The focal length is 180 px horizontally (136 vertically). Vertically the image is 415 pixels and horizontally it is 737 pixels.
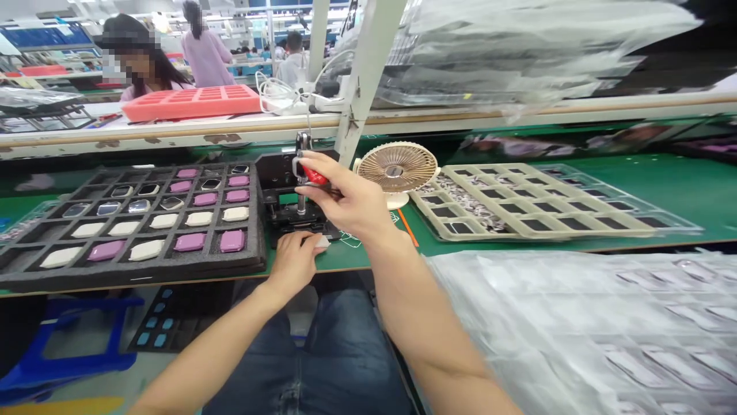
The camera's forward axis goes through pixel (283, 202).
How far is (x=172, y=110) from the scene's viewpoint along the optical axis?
42.2 cm

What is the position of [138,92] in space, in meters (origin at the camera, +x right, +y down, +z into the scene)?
(-0.666, -0.672, 0.837)

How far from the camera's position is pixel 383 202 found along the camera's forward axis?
218 mm

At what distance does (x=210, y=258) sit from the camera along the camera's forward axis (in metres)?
0.27

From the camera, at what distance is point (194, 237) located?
0.31m

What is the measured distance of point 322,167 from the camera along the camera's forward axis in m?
0.21

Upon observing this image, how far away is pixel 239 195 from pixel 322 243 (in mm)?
222

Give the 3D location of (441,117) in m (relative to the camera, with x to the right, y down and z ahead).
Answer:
(0.358, -0.256, 0.411)

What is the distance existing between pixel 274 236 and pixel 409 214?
355mm

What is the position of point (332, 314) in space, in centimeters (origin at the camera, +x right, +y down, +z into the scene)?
(13.3, 39.3, 48.6)

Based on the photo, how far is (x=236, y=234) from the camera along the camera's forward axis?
1.019 ft

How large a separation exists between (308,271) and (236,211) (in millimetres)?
197

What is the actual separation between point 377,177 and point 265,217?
30.8 cm

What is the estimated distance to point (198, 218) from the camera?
357 mm

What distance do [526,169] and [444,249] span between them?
43.8cm

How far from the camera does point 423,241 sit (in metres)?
0.41

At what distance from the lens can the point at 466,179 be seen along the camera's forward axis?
48.6 cm
